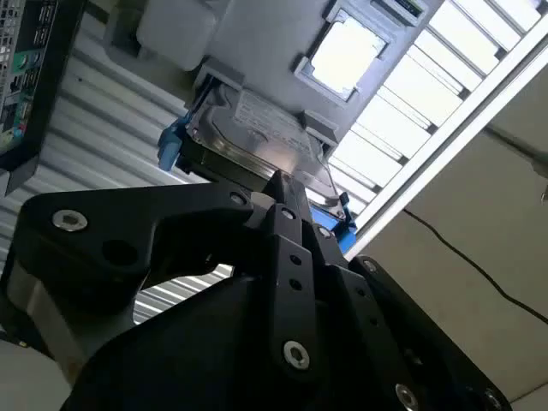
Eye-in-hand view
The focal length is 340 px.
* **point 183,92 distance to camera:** 29.9cm.
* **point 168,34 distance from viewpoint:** 15.1cm.
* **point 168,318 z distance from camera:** 6.7cm.
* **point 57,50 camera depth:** 27.0cm.
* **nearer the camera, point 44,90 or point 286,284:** Point 286,284.
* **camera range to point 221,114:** 20.3cm.
